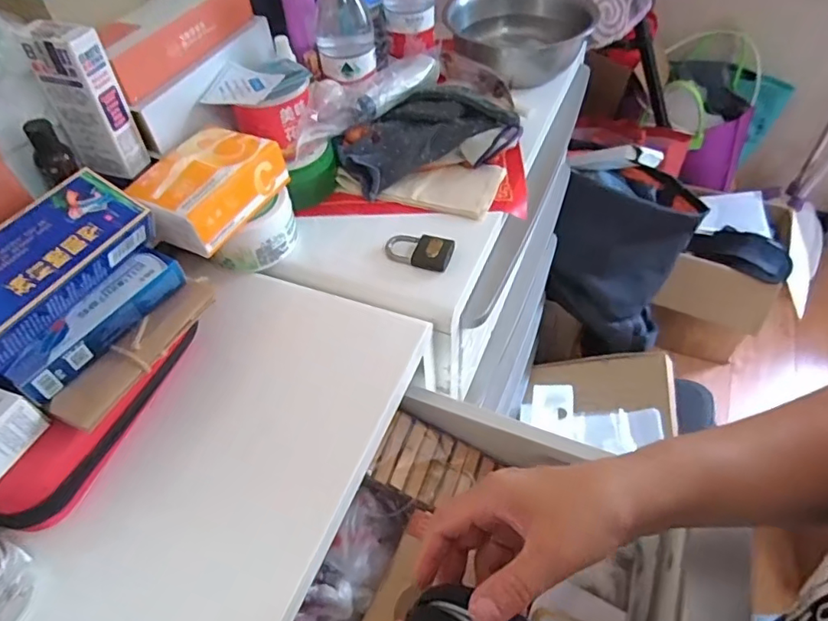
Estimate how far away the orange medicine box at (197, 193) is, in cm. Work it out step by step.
Edges: (161, 241), (268, 139)
Physical size ≈ 13.5 cm
Size in pixels = √((268 - 161)² + (241 - 139)²) = 148 px
Focal length ≈ 550 px
Distance from the camera = focal length · physical size / size in pixels = 550 · 13.5 / 148 = 50.2 cm
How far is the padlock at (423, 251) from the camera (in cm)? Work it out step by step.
Edges: (385, 243), (451, 257)
Physical size ≈ 6.8 cm
Size in pixels = √((451 - 385)² + (257 - 243)²) = 67 px
Distance from the camera = focal length · physical size / size in pixels = 550 · 6.8 / 67 = 55.8 cm
